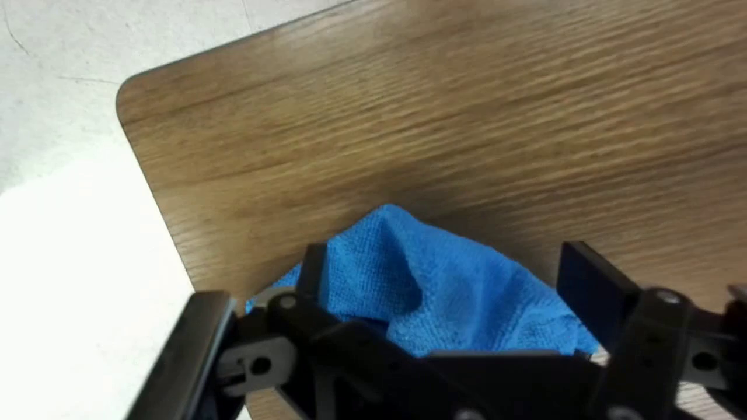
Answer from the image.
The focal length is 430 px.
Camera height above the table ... 8.4in.
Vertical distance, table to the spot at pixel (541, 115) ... 0.0in.
